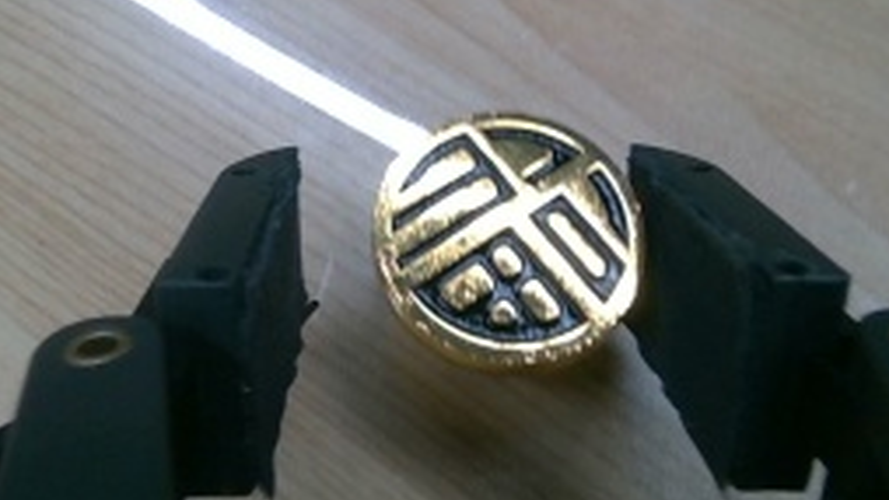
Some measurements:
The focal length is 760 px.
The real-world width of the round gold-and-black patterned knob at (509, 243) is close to 3cm.
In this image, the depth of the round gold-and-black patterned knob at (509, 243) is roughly 8cm.
